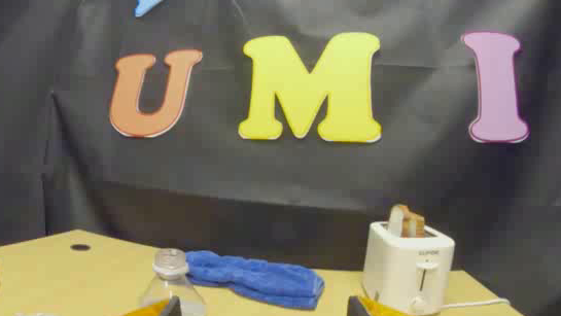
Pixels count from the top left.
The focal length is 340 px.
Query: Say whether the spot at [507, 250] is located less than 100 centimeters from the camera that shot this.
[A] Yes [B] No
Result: [A] Yes
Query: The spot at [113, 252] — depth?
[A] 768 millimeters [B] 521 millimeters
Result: [A] 768 millimeters
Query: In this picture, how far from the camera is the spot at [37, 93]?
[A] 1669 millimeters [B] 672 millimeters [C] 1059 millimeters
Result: [C] 1059 millimeters
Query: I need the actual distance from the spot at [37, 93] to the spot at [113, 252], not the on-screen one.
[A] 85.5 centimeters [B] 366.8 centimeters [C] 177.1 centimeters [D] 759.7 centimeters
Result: [A] 85.5 centimeters
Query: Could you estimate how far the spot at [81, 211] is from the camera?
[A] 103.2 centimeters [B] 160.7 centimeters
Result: [A] 103.2 centimeters
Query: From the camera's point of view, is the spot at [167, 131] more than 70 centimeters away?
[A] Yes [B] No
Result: [A] Yes
